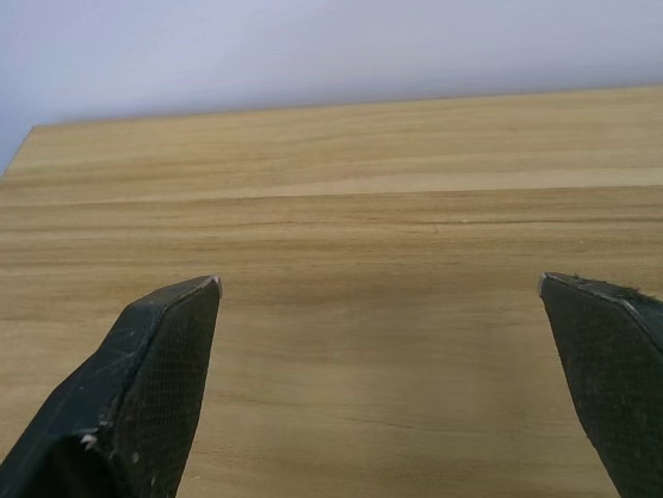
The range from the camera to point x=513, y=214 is 17.3 cm.
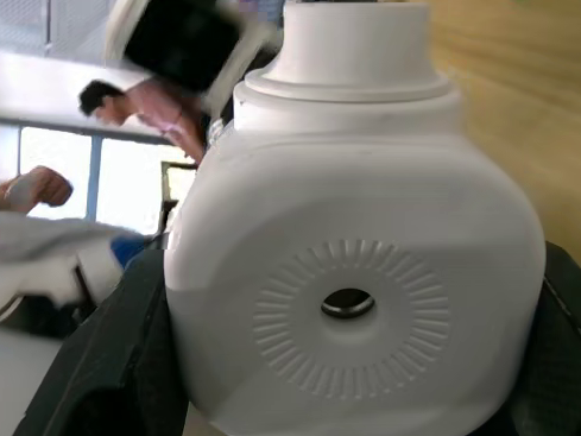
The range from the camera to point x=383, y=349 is 7.5 cm.
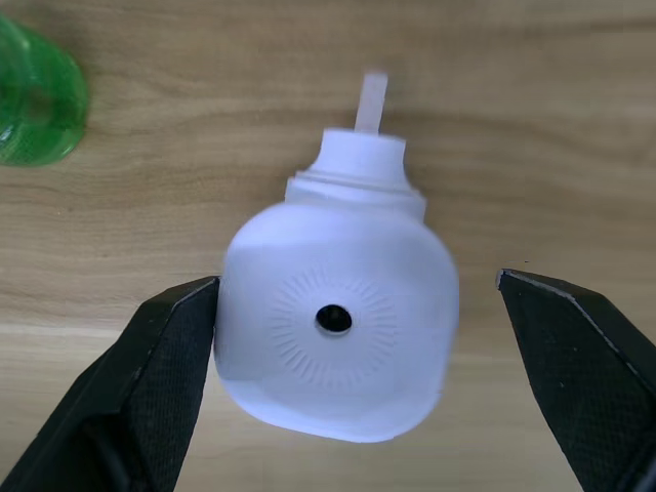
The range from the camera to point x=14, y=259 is 13.3 cm.
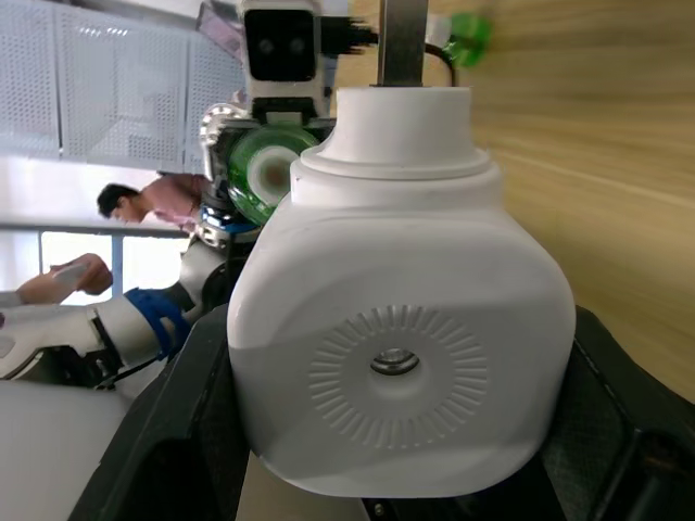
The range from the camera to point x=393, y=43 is 7.0 cm.
